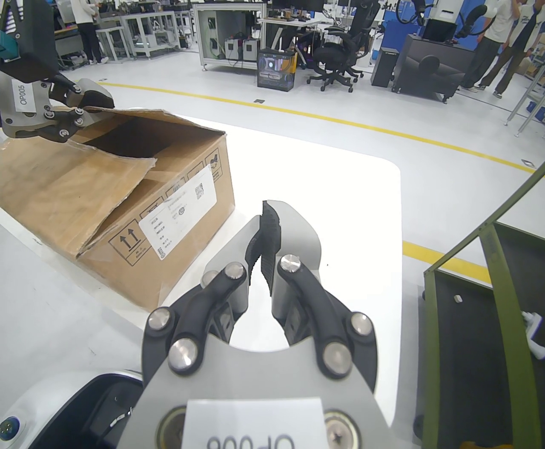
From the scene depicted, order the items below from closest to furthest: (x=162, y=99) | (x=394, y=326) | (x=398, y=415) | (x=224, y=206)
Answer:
(x=394, y=326) < (x=224, y=206) < (x=398, y=415) < (x=162, y=99)

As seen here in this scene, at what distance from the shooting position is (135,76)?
3.200 metres

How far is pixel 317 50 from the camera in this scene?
275.3 cm

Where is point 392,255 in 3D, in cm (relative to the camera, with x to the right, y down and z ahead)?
(23.4, 6.3, 35.2)

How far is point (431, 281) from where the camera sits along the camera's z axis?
2.745 ft

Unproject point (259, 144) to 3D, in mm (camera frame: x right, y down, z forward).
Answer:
(-8, -222, 596)

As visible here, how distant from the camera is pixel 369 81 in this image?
3.266 metres

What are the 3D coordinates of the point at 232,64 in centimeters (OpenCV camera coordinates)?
(-45.8, -252.9, 319.2)

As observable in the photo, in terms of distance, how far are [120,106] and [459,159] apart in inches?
145.47

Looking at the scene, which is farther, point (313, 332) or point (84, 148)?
point (84, 148)

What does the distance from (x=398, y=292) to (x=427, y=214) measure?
136.6 cm

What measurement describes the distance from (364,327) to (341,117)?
2.654 m

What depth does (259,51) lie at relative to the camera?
104.40 inches

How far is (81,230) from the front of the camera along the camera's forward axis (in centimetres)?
18.4

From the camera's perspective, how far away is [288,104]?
2470mm

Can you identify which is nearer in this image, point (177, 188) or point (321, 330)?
point (321, 330)

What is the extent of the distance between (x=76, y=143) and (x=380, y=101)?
341.4 cm

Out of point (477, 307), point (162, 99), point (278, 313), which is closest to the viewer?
point (278, 313)

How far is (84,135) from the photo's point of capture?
29.4 cm

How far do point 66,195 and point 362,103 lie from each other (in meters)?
3.234

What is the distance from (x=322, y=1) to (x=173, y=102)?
2704 millimetres

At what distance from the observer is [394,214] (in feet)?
1.364

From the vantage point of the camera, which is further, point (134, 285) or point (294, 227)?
point (134, 285)
